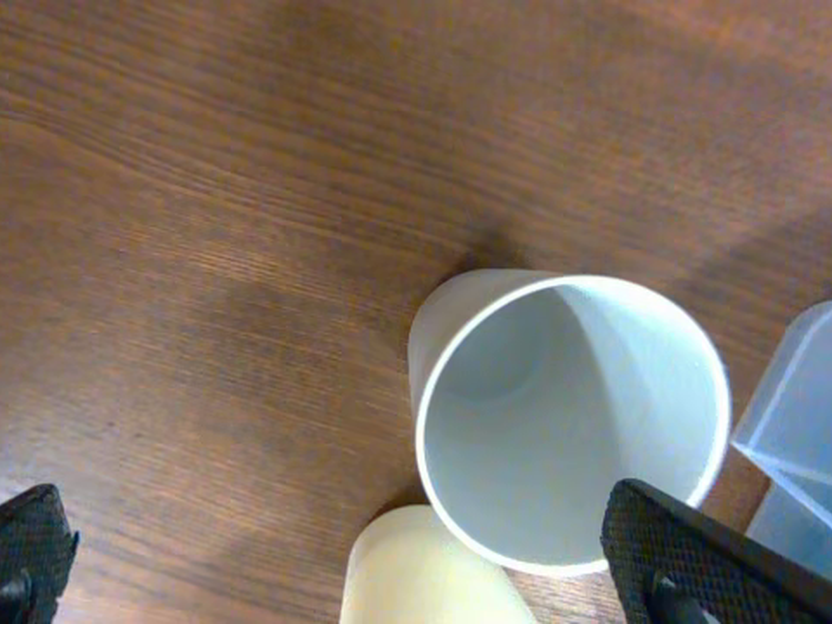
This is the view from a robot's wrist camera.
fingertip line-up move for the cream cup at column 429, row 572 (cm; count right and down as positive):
(2.8, 8.2)
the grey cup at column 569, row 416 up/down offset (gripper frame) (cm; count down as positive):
4.5
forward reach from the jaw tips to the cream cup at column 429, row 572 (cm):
5.4
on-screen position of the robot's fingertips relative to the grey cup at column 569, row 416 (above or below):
below
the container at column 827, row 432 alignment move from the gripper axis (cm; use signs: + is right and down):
(18.2, 6.0)
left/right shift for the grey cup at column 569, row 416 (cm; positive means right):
7.8
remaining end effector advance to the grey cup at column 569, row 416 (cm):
8.7
